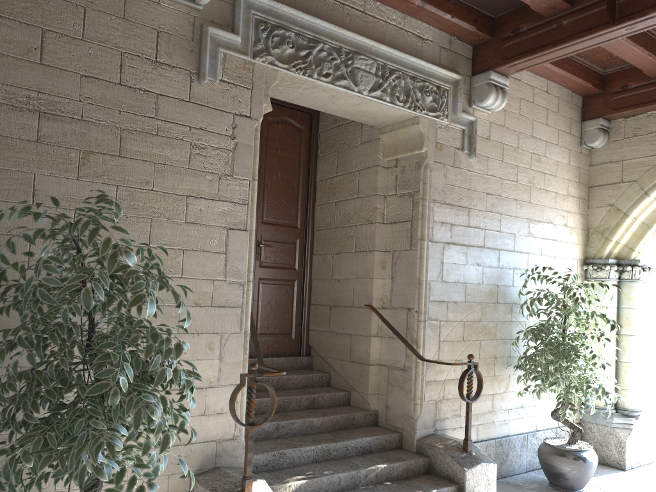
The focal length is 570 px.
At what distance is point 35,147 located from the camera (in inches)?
94.8

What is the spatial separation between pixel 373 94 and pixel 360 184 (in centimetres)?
84

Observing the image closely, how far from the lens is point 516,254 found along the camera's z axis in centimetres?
440

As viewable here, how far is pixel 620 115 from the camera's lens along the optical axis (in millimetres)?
4765

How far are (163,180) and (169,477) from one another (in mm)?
1438

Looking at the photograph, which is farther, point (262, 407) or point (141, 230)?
point (262, 407)

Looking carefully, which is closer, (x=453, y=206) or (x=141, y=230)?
(x=141, y=230)

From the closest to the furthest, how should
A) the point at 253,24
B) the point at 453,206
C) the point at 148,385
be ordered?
the point at 148,385 < the point at 253,24 < the point at 453,206

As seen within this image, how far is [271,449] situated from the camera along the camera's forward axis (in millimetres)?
3290

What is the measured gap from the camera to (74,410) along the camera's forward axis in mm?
1750

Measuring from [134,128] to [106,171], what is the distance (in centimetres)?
25

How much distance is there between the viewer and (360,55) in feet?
11.3

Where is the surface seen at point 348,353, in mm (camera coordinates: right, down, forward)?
(155, 607, 4224)

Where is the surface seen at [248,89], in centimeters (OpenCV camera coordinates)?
(-42, -97, 301)

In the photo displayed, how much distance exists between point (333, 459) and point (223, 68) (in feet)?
7.69

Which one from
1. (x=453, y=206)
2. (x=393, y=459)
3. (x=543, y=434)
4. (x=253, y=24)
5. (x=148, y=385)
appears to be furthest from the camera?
(x=543, y=434)

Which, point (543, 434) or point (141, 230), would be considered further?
point (543, 434)

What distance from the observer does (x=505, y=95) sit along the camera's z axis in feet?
13.2

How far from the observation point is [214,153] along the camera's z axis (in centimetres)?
290

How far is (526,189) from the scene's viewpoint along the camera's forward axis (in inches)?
177

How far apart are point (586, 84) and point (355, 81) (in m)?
2.39

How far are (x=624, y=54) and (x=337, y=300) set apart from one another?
275 centimetres

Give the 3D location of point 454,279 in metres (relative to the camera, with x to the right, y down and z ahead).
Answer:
(0.89, 0.05, 3.98)
